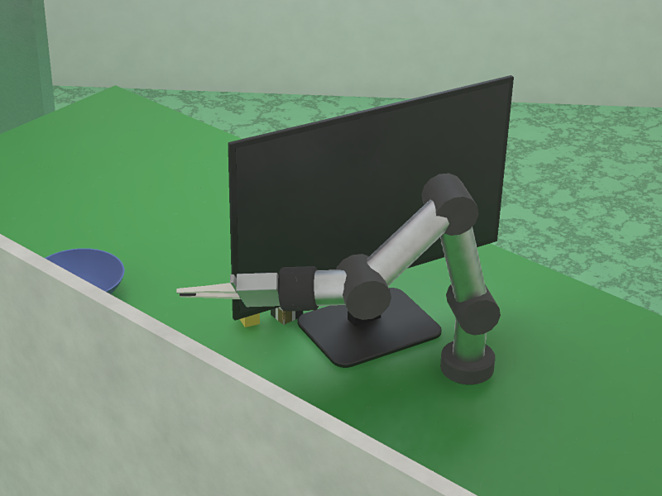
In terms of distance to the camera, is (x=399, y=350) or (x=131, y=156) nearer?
(x=399, y=350)

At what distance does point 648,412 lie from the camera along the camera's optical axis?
7.065 ft

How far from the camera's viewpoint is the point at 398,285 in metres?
2.458

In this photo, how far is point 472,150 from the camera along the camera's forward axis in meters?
2.250

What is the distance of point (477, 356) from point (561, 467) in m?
0.253

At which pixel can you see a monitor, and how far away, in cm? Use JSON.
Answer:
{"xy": [363, 200], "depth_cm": 218.1}

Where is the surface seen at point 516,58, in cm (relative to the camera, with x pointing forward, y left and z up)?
(470.7, -66.7, 68.2)

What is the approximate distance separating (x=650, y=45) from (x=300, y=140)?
9.552 ft

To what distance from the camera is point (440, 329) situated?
91.52 inches

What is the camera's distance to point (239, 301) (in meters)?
2.151

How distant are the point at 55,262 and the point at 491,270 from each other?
82.3cm

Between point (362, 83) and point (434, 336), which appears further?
point (362, 83)

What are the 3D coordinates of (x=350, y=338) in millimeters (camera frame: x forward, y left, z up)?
(2296, -34, -159)

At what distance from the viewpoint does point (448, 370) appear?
86.95 inches

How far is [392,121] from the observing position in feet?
6.990

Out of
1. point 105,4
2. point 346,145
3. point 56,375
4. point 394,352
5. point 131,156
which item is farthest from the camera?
point 105,4

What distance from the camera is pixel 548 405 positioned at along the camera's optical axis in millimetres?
2165

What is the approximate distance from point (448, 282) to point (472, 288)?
351 millimetres
